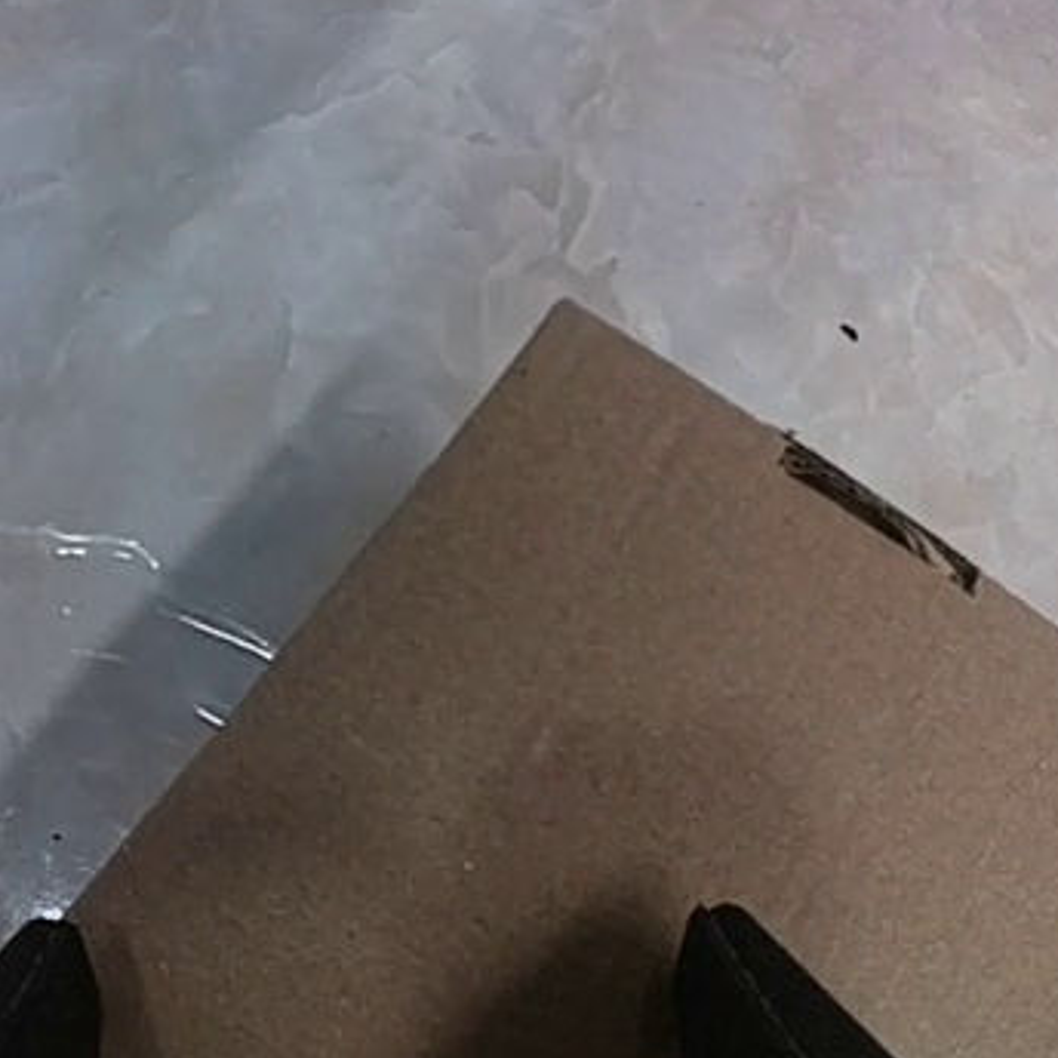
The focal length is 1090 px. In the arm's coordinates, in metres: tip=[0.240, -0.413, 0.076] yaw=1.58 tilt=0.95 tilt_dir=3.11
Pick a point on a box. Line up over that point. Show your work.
Box: at (644, 672)
Spot straight below the gripper: (381, 967)
Gap right in the image ≈ 0.028 m
Gap up in the image ≈ 0.030 m
Image right, in the arm's axes = (cos(yaw), sin(yaw)) = (cos(1.58), sin(1.58)) = (-0.009, 1.000)
Image up, in the arm's axes = (-sin(yaw), cos(yaw)) = (-1.000, -0.009)
Move = gap right × image right + gap up × image up = 0.028 × (-0.009, 1.000) + 0.030 × (-1.000, -0.009) = (-0.030, 0.028) m
New position = tip + move = (0.240, -0.413) + (-0.030, 0.028) = (0.210, -0.385) m
Distance to move = √((-0.030)² + 0.028²) = 0.041 m
Lined up to begin with (within 0.02 m)? 0.041 ≥ 0.02, so no
